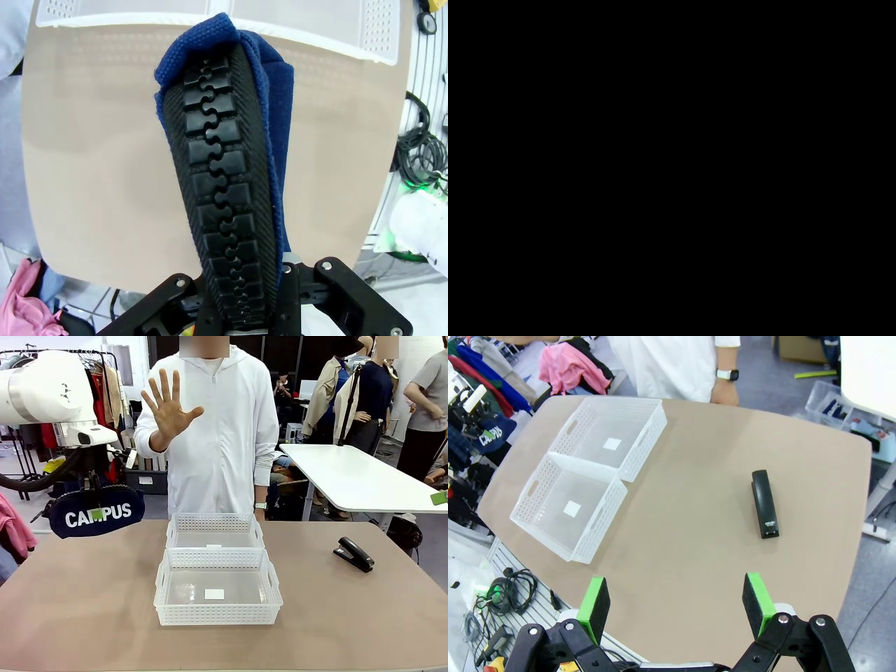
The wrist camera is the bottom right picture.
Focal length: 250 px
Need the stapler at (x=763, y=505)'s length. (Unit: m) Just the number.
0.119
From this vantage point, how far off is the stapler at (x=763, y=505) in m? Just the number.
0.421
